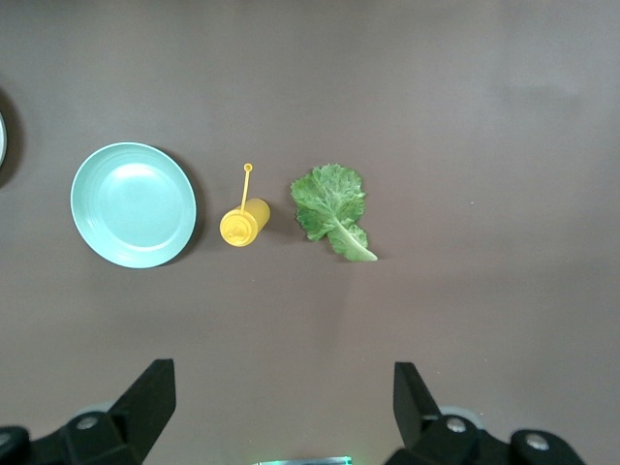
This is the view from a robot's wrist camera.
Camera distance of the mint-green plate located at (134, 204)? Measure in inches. About 23.8 inches.
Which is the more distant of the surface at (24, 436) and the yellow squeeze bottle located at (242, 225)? That's the yellow squeeze bottle located at (242, 225).
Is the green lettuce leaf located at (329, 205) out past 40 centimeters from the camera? yes
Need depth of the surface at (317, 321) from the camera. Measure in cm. It's roughly 64.8 centimeters from the lens.
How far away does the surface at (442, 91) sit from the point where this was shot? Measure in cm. Close to 57.3 centimeters.
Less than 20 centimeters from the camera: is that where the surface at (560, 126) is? no
